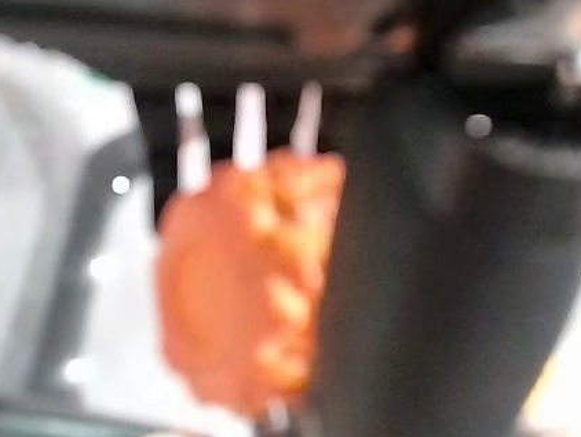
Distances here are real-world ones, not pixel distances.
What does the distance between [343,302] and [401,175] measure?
0.027m

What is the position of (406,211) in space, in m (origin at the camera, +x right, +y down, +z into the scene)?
(0.015, -0.001, 0.055)

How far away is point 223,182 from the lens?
0.125 meters

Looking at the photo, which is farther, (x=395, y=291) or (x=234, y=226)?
(x=234, y=226)

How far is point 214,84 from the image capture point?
7.6 centimetres

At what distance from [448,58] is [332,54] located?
1.7 cm

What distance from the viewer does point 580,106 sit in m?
0.051

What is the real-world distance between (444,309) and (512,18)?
0.120ft

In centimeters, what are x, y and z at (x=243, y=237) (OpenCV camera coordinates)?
(-1.3, 0.5, 11.6)

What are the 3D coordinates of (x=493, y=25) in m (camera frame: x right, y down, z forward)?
(0.023, -0.022, 0.050)

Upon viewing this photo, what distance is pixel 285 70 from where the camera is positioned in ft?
0.229

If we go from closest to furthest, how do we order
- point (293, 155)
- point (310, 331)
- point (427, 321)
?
point (427, 321) < point (310, 331) < point (293, 155)

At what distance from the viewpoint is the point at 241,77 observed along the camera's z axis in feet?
0.242

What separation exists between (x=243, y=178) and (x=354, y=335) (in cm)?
6.9

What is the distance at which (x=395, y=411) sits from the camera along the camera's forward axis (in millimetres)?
72

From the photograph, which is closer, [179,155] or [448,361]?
[448,361]

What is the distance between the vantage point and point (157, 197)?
0.441 feet

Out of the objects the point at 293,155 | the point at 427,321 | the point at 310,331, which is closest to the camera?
the point at 427,321

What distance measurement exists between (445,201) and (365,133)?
16mm

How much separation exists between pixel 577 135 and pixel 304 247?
0.226ft

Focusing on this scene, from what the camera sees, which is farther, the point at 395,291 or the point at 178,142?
the point at 178,142

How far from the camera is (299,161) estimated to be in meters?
0.134

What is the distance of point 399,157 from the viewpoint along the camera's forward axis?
54mm
